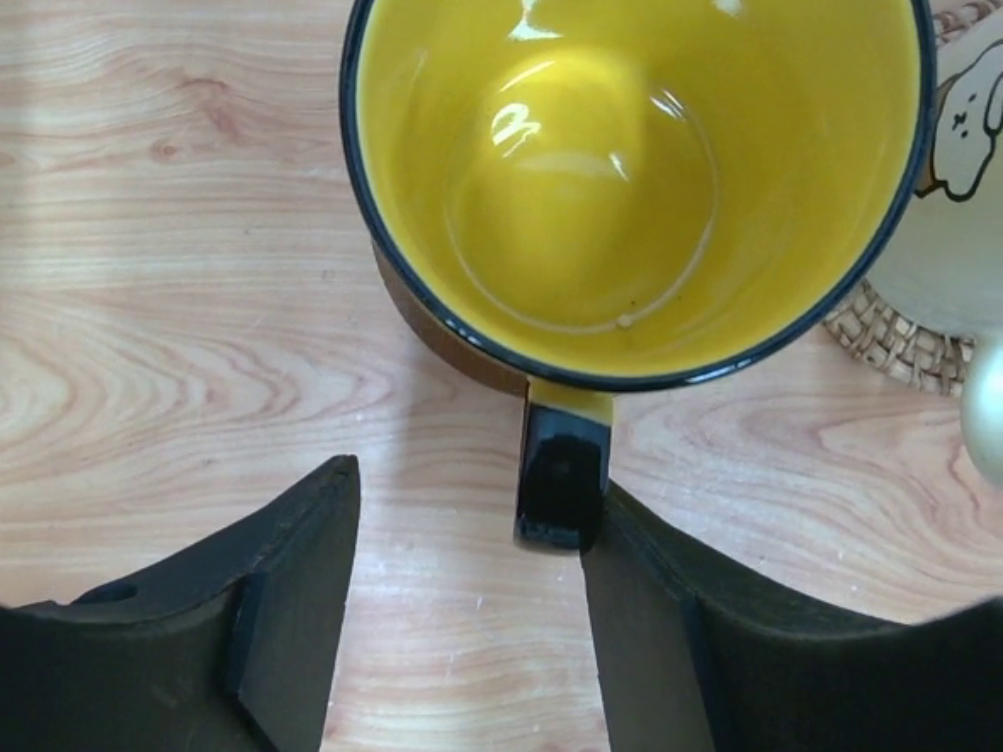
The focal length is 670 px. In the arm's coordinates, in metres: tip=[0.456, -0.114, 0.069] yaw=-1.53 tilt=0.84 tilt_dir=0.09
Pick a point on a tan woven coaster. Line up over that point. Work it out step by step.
Tan woven coaster: at (929, 361)
Going straight down, the gripper lands at: (478, 453)
Offset right in the image ≈ 0.126 m
Offset up in the image ≈ 0.030 m
Image right, in the arm's axes = (cos(yaw), sin(yaw)) = (cos(-1.53), sin(-1.53)) = (0.041, -0.999)
Image up, in the arm's axes = (-sin(yaw), cos(yaw)) = (0.999, 0.041)
Move = offset right × image right + offset up × image up = 0.126 × (0.041, -0.999) + 0.030 × (0.999, 0.041) = (0.035, -0.125) m
New position = tip + move = (0.456, -0.114) + (0.035, -0.125) = (0.491, -0.239) m
Length of the move = √(0.035² + (-0.125)²) = 0.130 m
Lined up already (within 0.02 m)? 0.130 ≥ 0.02, so no
